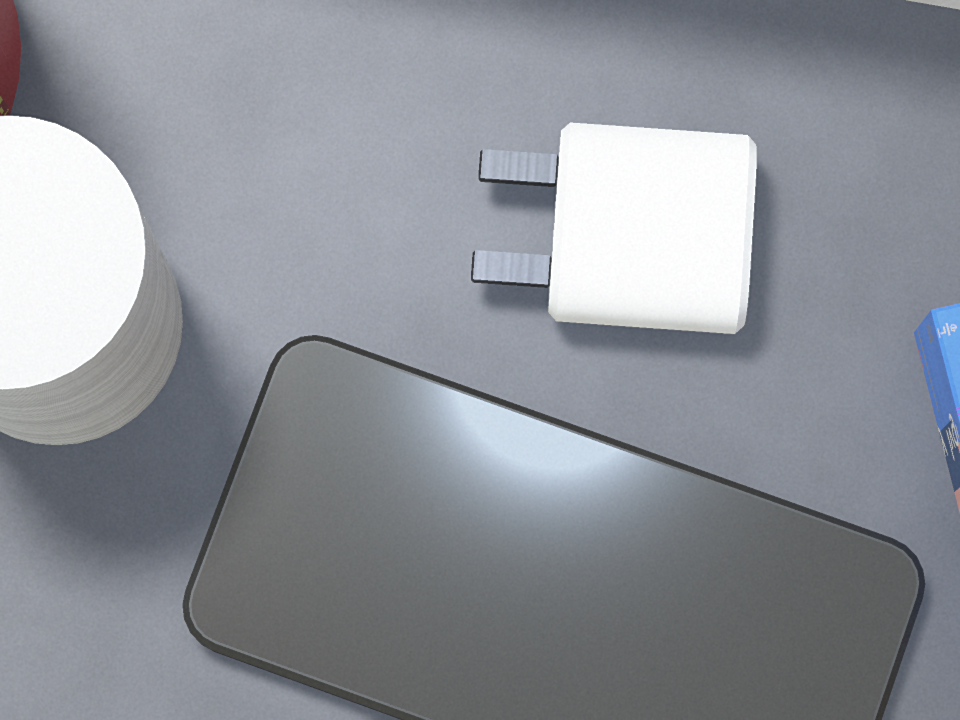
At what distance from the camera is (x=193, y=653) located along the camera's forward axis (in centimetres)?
68.5

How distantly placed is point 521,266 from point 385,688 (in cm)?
9.3

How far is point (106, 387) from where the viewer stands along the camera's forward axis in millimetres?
648

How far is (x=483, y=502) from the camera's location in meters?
0.682

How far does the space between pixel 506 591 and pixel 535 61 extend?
0.117 m

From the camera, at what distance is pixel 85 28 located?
2.322 ft

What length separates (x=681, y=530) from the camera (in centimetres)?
68.1

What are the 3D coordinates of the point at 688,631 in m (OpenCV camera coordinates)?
(0.044, 0.057, 0.678)

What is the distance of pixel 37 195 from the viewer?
62.2cm

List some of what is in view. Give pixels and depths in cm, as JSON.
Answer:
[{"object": "charger", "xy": [637, 227], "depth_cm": 67.9}]

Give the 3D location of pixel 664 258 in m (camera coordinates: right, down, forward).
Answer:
(0.039, -0.021, 0.678)

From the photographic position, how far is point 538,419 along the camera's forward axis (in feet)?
2.248

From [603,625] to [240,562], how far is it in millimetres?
77

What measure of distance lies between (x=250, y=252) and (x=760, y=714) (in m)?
0.147

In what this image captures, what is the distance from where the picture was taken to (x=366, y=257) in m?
0.699
